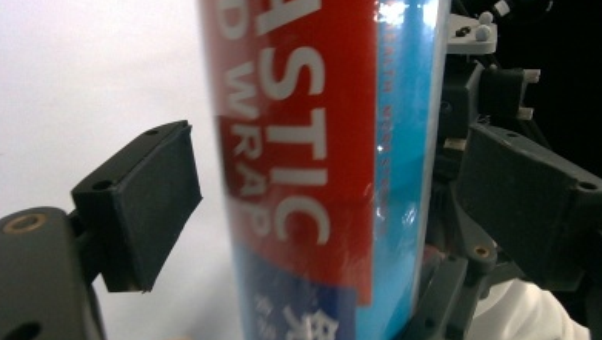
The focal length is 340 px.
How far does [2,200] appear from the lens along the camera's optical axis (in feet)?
0.599

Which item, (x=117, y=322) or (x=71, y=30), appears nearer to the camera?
(x=117, y=322)

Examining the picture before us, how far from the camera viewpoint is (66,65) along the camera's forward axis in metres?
0.259

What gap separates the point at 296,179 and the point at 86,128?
0.232m

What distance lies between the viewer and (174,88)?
13.54 inches

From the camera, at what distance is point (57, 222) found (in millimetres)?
65

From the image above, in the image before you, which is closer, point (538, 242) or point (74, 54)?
point (538, 242)

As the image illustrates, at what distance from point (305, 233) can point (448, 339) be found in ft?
0.194

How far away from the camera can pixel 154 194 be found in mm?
80

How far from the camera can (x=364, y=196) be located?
0.074m

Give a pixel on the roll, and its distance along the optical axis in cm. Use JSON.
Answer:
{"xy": [330, 142], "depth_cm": 7.1}

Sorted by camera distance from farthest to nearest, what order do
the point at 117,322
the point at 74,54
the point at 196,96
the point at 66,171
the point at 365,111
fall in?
the point at 196,96 → the point at 74,54 → the point at 66,171 → the point at 117,322 → the point at 365,111

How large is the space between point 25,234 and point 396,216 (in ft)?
0.247

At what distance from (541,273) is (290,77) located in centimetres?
7.0

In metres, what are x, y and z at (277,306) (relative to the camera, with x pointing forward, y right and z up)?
(0.085, -0.006, -0.035)

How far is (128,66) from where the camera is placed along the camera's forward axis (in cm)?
30.8

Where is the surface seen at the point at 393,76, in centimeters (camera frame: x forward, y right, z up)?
(7.0, 1.9, 2.0)

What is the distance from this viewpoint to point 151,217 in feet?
0.258
